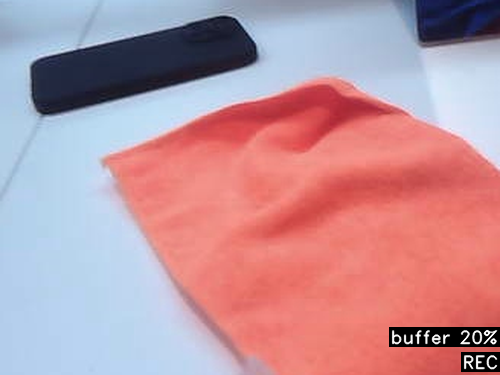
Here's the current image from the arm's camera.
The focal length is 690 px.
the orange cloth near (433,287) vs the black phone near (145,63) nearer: orange cloth
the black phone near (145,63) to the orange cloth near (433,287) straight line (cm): 30.8
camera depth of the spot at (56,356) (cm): 29.8
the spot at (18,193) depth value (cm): 40.8
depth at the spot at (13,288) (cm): 33.9
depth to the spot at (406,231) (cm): 30.2
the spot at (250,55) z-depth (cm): 50.2
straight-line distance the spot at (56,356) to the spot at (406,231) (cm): 15.8
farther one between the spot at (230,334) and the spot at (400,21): spot at (400,21)
